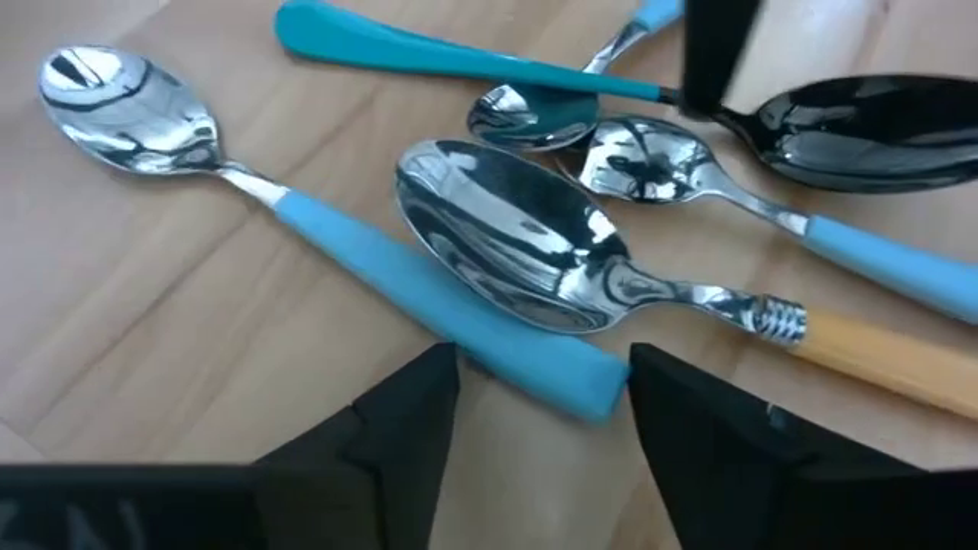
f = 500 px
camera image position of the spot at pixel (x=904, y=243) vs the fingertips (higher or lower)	higher
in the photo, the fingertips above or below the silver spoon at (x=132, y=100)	below
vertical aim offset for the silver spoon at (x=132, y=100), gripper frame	54 mm up
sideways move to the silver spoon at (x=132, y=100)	102 mm left
